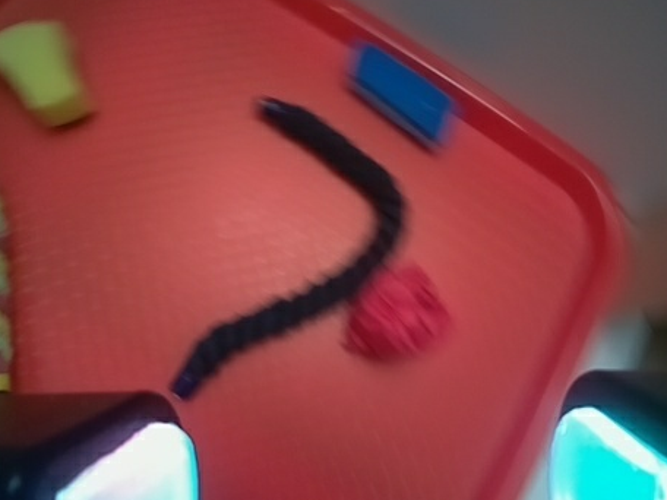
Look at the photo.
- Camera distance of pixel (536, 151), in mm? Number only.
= 281
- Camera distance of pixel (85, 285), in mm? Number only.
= 247
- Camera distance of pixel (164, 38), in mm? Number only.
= 277
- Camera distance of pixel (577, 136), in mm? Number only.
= 279
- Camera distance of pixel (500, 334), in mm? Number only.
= 265
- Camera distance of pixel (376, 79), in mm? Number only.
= 271
